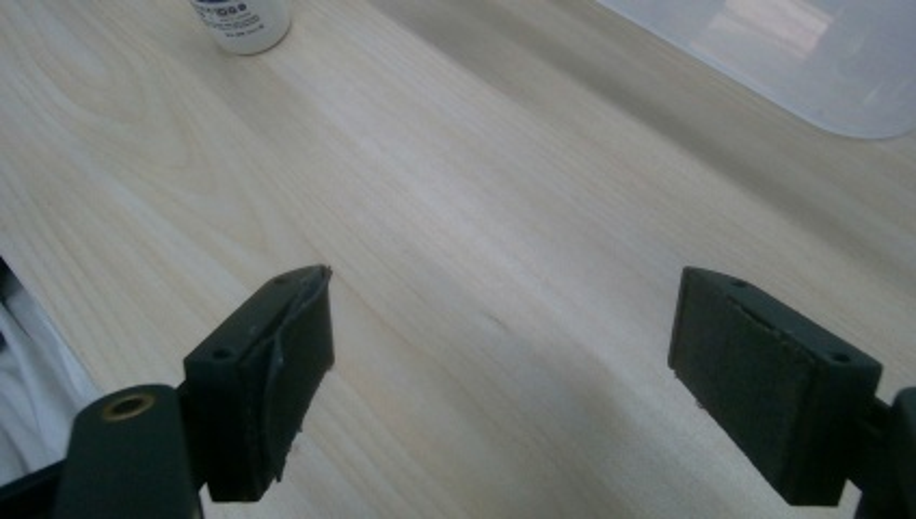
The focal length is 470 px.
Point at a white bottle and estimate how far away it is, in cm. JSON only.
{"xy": [247, 24], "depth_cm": 16.7}
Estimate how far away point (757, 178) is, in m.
0.151
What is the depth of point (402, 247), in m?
0.148
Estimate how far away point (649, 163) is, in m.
0.155
